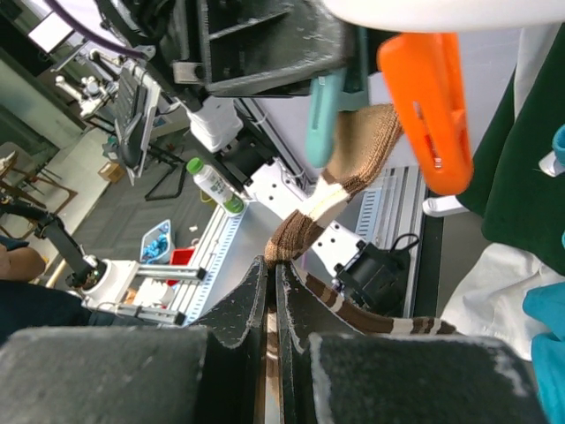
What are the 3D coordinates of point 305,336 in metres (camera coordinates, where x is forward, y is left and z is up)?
(0.070, -0.005, -0.024)

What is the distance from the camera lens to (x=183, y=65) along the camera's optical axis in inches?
6.43

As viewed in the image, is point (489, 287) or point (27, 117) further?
point (27, 117)

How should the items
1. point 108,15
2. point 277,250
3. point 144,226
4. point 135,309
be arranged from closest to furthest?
1. point 277,250
2. point 108,15
3. point 135,309
4. point 144,226

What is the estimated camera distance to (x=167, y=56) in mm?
256

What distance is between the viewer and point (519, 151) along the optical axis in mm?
358

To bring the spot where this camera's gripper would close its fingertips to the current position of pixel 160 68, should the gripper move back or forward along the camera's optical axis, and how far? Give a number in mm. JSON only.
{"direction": "forward", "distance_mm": 125}

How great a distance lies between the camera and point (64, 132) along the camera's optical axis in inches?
173.79

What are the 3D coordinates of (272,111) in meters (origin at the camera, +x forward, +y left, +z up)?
(0.728, 0.021, 0.217)

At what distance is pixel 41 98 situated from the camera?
13.681 ft

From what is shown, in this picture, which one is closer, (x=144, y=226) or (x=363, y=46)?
(x=363, y=46)

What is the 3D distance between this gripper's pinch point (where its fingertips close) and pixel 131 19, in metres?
0.207

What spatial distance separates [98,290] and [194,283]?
27.4 centimetres

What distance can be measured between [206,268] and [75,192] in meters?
4.007

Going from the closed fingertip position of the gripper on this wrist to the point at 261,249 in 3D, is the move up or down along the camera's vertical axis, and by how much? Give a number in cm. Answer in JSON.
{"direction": "down", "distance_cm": 6.2}

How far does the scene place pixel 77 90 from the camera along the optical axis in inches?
111.40

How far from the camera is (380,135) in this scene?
0.419 feet

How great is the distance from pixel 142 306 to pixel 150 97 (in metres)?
0.524

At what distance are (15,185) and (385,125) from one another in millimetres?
5153

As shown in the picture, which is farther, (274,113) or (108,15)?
(274,113)

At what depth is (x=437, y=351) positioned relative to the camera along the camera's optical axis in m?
0.033

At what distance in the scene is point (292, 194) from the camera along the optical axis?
0.512 metres

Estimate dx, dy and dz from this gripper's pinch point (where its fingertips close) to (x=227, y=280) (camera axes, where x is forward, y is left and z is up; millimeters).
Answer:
(670, 126, -134)

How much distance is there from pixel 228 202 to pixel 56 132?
177.67 inches

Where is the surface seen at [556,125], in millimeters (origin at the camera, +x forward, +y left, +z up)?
(320, -256, 83)

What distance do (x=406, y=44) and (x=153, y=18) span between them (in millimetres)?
215

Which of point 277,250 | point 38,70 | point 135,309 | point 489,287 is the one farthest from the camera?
point 38,70
